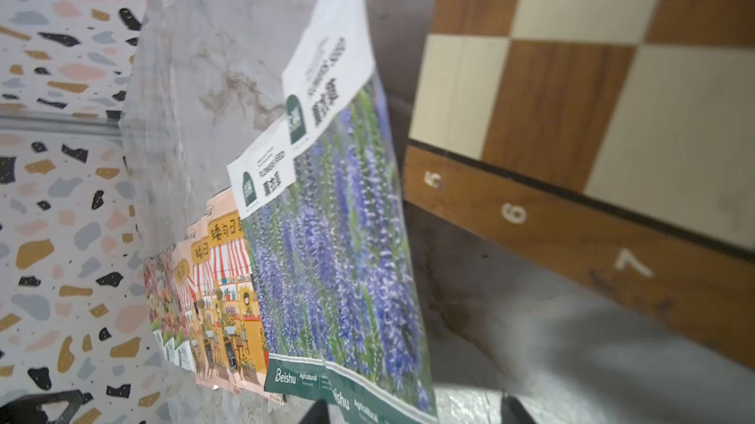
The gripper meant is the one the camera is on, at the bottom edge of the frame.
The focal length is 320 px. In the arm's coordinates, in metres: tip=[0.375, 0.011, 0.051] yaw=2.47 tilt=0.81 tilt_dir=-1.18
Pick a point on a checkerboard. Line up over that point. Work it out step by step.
Checkerboard: at (660, 87)
Going straight down, the gripper lands at: (481, 369)
Offset right in the image ≈ 0.052 m
Offset up in the image ≈ 0.078 m
Image right, in the arm's axes = (cos(yaw), sin(yaw)) = (cos(2.47), sin(2.47)) = (-0.783, 0.622)
Image up, in the arm's axes = (-sin(yaw), cos(yaw)) = (-0.622, -0.783)
Move = offset right · image right + offset up · image up = 0.052 · (-0.783, 0.622) + 0.078 · (-0.622, -0.783) = (-0.089, -0.029) m
New position = tip + move = (0.375, 0.011) + (-0.089, -0.029) = (0.286, -0.018) m
Length of the move = √((-0.089)² + (-0.029)²) = 0.094 m
Lined up before moving (within 0.02 m)? 0.094 ≥ 0.02, so no
